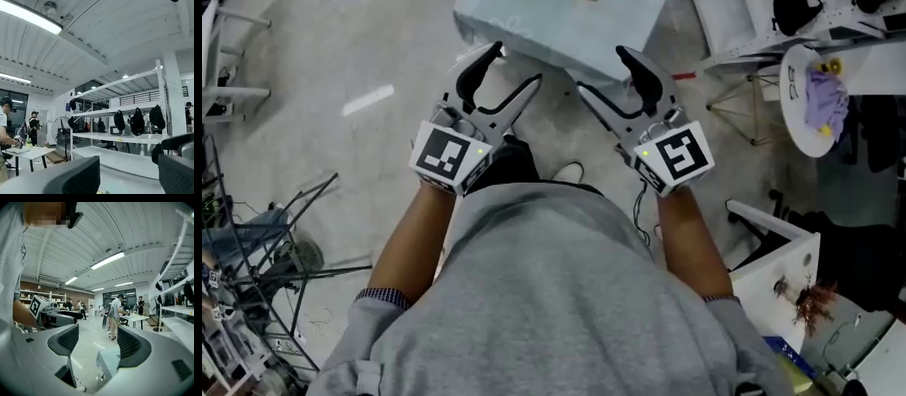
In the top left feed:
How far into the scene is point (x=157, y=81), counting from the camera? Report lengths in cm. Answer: 123.2 cm
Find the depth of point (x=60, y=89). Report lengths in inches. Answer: 189.4 in
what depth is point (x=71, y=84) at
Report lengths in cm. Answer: 393.5 cm
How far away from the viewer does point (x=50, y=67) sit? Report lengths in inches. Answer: 121.5 in
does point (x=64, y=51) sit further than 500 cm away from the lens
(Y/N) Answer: N
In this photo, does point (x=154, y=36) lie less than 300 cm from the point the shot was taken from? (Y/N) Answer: Y
